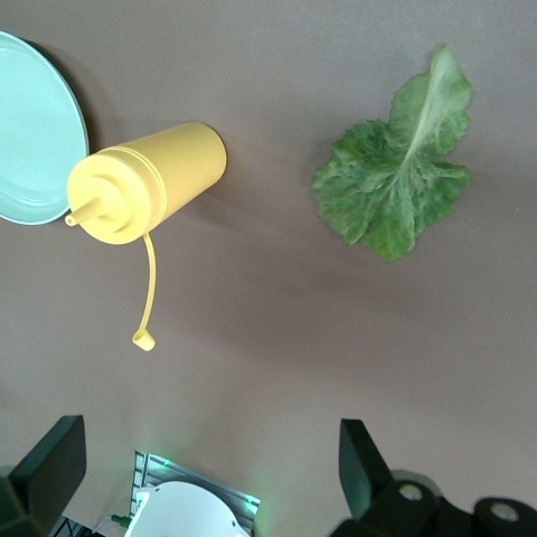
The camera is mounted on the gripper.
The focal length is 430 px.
In which direction, leftward or rightward from the camera, would a sideways sweep of the yellow squeeze bottle seen at (124, 189) bring it into contact with the green lettuce leaf? -> Rightward.
Split the photo with one vertical cut so the yellow squeeze bottle seen at (124, 189) and the green lettuce leaf land in different parts: is the yellow squeeze bottle seen at (124, 189) in the left or right part? -> Left.
